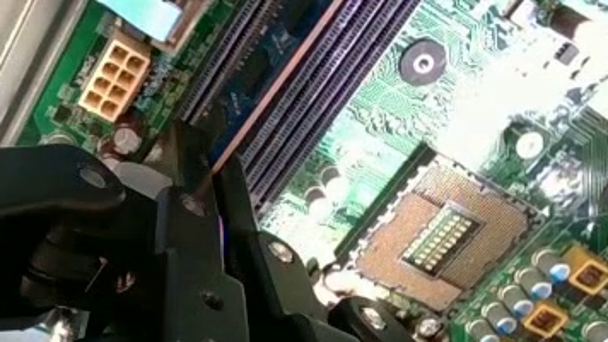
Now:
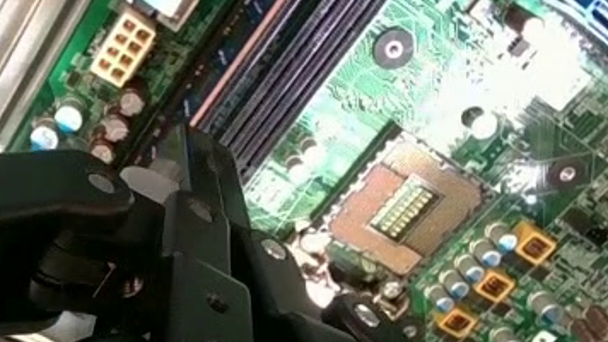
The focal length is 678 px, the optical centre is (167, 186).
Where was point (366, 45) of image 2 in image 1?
[391, 60]
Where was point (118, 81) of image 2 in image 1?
[110, 115]
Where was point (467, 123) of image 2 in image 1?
[509, 142]
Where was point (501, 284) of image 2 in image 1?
[552, 318]
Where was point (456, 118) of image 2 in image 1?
[497, 137]
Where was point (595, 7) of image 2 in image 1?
out of view
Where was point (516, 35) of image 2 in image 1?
[564, 40]
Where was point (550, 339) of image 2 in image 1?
out of view
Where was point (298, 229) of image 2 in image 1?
[321, 267]
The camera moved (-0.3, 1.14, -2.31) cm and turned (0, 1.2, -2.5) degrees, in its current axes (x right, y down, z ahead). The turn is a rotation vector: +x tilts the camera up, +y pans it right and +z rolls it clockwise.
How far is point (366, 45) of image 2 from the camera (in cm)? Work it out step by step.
Same point in image 1: (391, 60)
Lens distortion: small
With the camera's turn undone = (391, 60) rotated by (0, -1.2, 2.5) degrees = (381, 70)
Shift in y = 70 - 45 = 25 px
Pixels from centre = 70 - 186 = -116 px
Depth = (focal length * move down - pixels from centre * move ahead) / shift = (678 * 1.14 - (-116) * (-2.31)) / 25 = (772.92 - 267.96) / 25 = 504.96 / 25 = 20.2 cm
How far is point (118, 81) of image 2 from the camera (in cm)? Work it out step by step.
Same point in image 1: (110, 115)
Lens distortion: small
With the camera's turn undone = (110, 115) rotated by (0, -1.2, 2.5) degrees = (99, 112)
Shift in y = 112 - 81 = 31 px
Pixels from centre = 112 - 186 = -74 px
Depth = (focal length * move down - pixels from centre * move ahead) / shift = (678 * 1.14 - (-74) * (-2.31)) / 31 = (772.92 - 170.94) / 31 = 601.98 / 31 = 19.4 cm
